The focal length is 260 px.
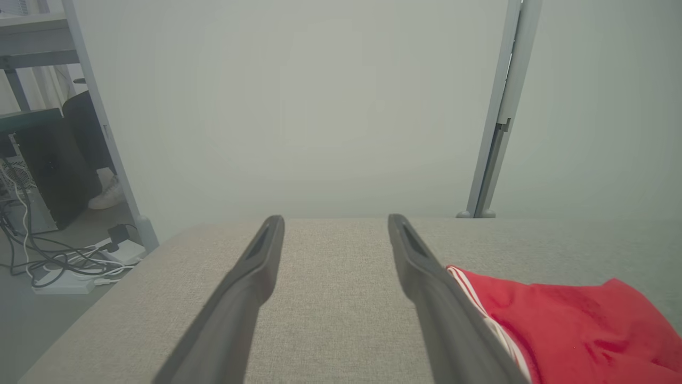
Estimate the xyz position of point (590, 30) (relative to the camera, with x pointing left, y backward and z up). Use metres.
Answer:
(-0.566, -0.557, 0.394)

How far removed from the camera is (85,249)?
39.63 inches

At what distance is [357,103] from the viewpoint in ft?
2.087

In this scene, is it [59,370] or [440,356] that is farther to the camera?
[59,370]

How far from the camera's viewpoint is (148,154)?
0.685m

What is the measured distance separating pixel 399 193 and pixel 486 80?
346mm

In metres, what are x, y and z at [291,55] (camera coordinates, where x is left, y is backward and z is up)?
(0.115, -0.591, 0.338)

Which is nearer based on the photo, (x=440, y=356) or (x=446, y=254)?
(x=440, y=356)

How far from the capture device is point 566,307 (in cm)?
22.4

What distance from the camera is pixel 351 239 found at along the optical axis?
1.311 ft

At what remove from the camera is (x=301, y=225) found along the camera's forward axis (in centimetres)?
45.0

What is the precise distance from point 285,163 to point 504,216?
2.158 ft

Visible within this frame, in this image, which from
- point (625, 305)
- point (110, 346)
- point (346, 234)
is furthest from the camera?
point (346, 234)

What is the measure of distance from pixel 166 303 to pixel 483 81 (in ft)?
2.453

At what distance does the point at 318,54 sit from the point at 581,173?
0.770m

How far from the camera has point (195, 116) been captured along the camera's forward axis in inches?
25.40

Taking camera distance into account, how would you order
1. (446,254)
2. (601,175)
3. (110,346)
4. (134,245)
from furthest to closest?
(134,245), (601,175), (446,254), (110,346)

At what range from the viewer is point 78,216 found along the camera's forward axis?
1297 millimetres

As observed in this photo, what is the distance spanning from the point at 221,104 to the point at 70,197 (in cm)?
117.6

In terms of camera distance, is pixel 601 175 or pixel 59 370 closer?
pixel 59 370

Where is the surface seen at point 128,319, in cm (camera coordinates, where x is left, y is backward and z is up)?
(23.2, -27.4, -12.6)

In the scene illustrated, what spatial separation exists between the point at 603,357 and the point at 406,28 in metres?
0.635

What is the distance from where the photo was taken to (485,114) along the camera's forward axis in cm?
64.7
